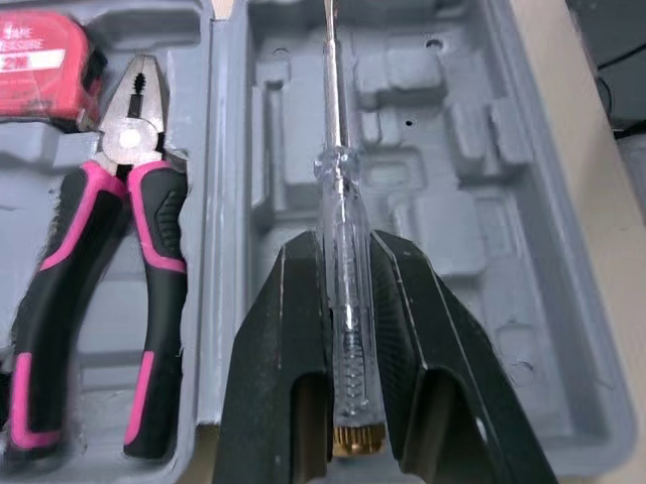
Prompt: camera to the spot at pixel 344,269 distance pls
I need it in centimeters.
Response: approximately 8.8 centimeters

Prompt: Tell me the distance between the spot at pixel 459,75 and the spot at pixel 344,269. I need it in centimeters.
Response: approximately 11.7 centimeters

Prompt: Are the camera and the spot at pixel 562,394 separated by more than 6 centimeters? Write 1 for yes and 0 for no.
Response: 1

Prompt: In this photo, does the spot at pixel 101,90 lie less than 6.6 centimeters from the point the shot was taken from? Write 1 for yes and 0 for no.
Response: 0

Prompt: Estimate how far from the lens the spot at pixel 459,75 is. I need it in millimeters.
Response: approximately 161 millimeters

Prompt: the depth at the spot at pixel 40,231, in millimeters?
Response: approximately 144 millimeters

